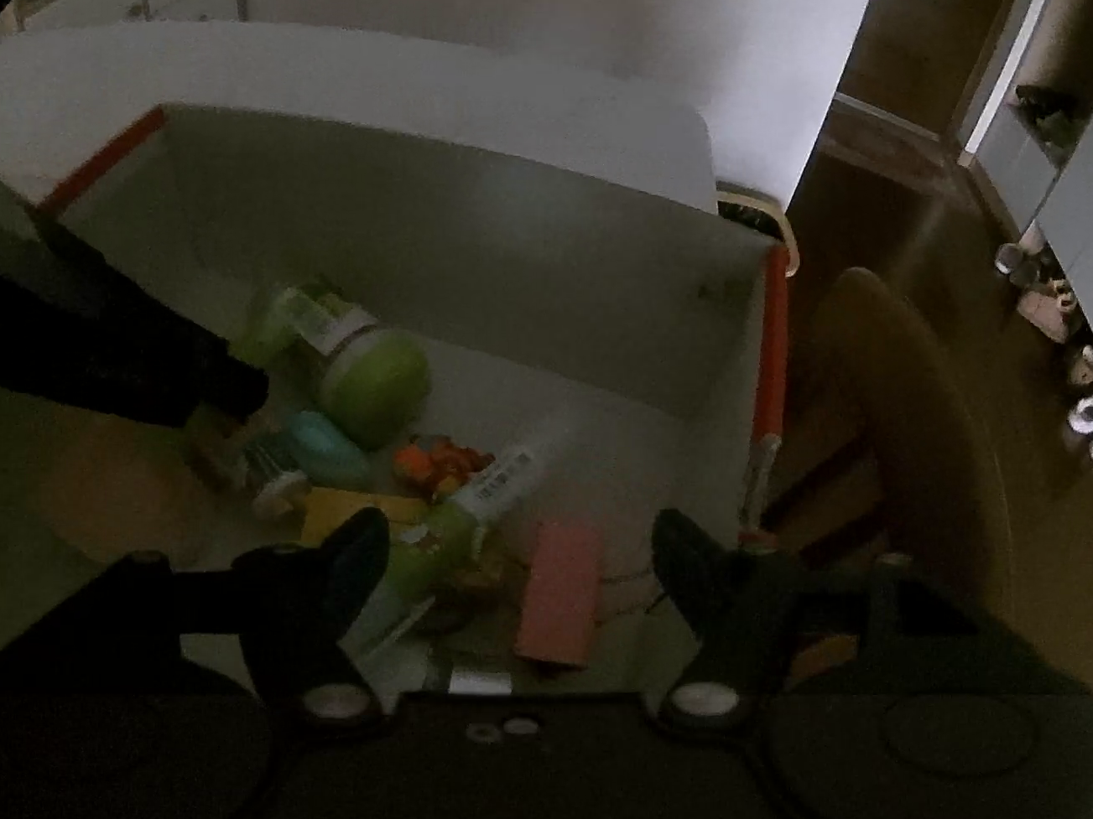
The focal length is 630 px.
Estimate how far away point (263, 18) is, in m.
1.162
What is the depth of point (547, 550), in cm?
19.8
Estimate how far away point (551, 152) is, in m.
0.411
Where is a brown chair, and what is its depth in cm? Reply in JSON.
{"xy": [897, 390], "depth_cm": 30.2}
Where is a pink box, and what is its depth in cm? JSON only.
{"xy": [560, 592], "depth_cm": 19.0}
